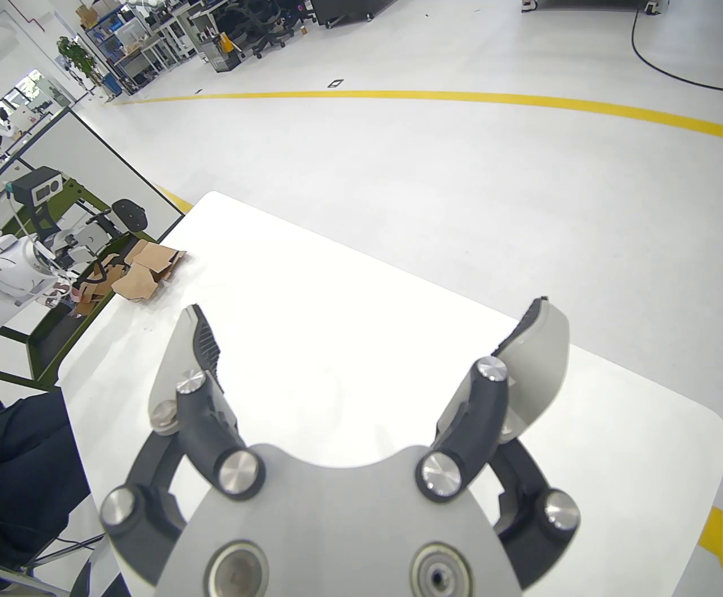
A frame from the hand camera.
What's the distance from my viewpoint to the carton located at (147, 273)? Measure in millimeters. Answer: The carton located at (147, 273) sits about 593 millimeters away.
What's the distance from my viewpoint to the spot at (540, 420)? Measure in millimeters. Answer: The spot at (540, 420) sits about 263 millimeters away.
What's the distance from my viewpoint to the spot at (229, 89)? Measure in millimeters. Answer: The spot at (229, 89) sits about 2955 millimeters away.
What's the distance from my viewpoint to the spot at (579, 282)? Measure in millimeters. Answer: The spot at (579, 282) sits about 879 millimeters away.
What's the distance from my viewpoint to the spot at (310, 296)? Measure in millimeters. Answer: The spot at (310, 296) sits about 443 millimeters away.
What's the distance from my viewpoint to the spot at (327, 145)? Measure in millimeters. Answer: The spot at (327, 145) sits about 1784 millimeters away.
